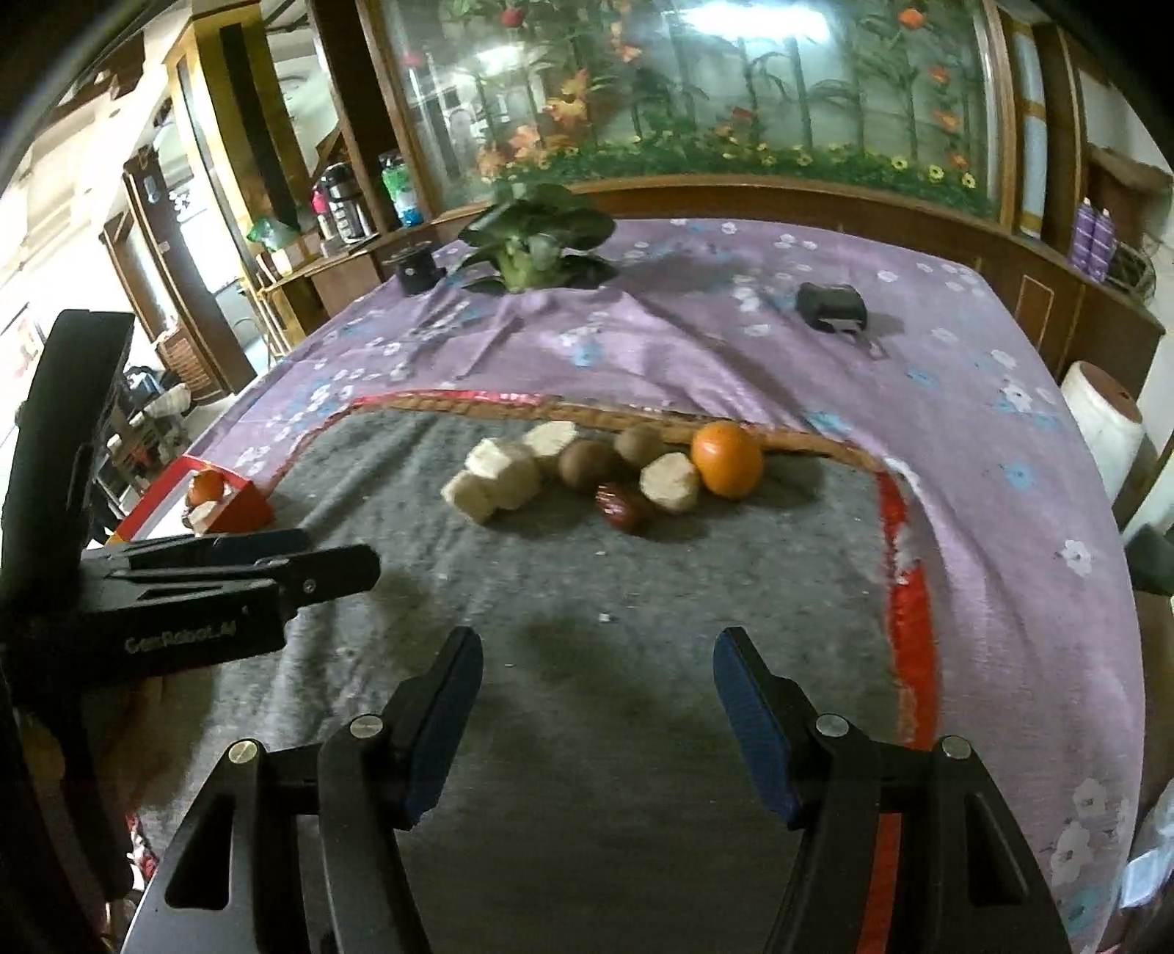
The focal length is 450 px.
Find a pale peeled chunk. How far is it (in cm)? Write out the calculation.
Position in the image: (670, 481)
Edge pixels: (655, 460), (689, 511)
Apparent size = √((689 - 655)² + (511 - 460)²) = 61 px
Actual size ≈ 2.7 cm
Depth = focal length · actual size / apparent size = 450 · 2.7 / 61 = 19.9 cm
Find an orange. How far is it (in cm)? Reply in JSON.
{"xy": [727, 459], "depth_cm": 17.7}
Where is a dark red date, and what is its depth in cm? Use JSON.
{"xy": [624, 508], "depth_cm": 18.8}
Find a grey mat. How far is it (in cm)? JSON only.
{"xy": [588, 734], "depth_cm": 14.1}
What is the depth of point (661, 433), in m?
0.221
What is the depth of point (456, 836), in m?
0.121
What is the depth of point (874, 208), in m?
0.787
